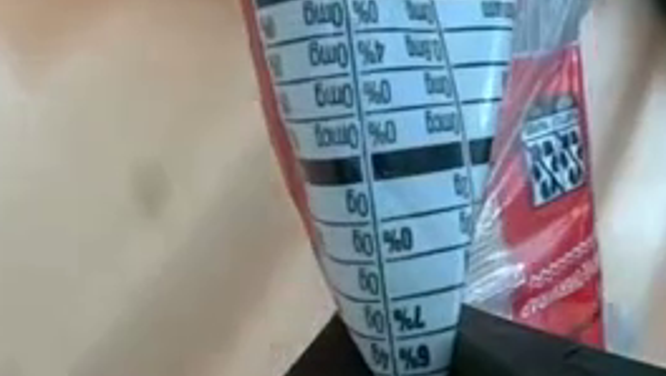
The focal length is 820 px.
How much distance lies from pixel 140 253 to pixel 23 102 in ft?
0.212

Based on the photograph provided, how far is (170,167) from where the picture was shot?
11.96 inches

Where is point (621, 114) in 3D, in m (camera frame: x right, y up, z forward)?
(0.162, 0.041, 0.462)

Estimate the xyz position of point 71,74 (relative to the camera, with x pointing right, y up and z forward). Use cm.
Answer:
(-9.2, 4.0, 28.4)

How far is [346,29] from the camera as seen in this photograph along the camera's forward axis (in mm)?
90

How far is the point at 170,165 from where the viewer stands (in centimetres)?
30.4

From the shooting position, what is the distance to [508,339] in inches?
3.30

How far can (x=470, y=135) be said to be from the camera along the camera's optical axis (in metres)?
0.094

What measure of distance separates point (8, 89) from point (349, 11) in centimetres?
20.8

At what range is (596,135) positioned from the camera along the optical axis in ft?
1.454

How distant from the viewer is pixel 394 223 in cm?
8.9

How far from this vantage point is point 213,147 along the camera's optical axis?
32.0 cm

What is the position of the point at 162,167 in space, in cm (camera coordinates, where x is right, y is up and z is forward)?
(-6.3, 0.7, 30.2)

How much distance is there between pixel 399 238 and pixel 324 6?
27mm

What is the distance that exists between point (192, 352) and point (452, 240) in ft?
0.720

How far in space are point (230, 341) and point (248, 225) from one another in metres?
0.047

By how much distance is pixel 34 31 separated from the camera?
0.912ft
